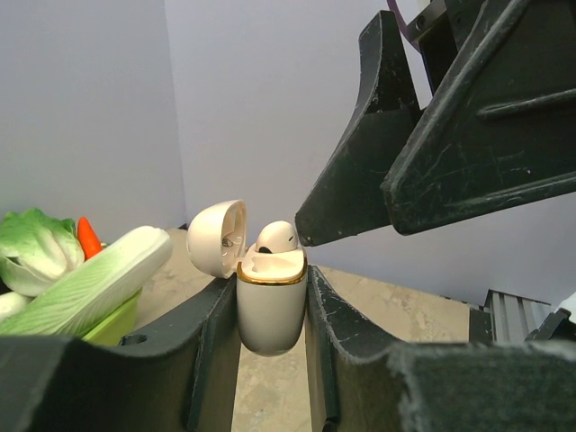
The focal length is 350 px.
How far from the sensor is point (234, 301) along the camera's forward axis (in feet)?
0.364

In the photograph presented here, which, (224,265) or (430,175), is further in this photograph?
(224,265)

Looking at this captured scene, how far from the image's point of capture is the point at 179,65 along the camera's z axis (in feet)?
2.591

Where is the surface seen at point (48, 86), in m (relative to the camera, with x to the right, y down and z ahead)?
(-0.409, -0.220, 0.577)

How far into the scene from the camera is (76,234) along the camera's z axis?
562 mm

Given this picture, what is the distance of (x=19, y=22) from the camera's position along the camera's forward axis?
52.7cm

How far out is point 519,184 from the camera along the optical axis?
0.086 meters

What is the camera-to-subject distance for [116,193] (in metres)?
0.734

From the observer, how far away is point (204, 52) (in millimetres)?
749

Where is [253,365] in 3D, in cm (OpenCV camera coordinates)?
(-5.6, 20.4, 48.5)

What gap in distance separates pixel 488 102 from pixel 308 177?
65.7cm

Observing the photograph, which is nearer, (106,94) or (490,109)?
(490,109)

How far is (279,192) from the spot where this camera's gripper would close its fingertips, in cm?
64.3

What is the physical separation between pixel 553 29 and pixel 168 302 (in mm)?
625

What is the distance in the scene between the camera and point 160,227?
34.15 inches

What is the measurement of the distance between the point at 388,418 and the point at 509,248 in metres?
0.692

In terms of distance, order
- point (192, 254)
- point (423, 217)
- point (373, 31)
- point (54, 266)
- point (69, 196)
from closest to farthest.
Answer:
point (423, 217) < point (192, 254) < point (373, 31) < point (54, 266) < point (69, 196)

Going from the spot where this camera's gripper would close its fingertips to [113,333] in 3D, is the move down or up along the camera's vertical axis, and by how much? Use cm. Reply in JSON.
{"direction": "down", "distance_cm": 12.9}

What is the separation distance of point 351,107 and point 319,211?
0.563m

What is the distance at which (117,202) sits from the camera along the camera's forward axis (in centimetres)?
74.0

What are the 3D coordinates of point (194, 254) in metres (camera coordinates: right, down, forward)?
(-0.029, 0.010, 0.104)

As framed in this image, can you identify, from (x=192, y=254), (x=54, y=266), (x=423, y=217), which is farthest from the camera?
(x=54, y=266)

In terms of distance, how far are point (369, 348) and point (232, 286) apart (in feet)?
0.190

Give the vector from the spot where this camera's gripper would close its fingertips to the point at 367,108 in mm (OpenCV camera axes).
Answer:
(40, -72, 2)

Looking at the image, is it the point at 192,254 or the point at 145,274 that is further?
the point at 145,274

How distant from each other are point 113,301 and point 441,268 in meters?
0.573

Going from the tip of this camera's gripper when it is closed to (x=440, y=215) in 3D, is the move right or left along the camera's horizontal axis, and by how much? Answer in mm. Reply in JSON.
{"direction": "right", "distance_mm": 42}
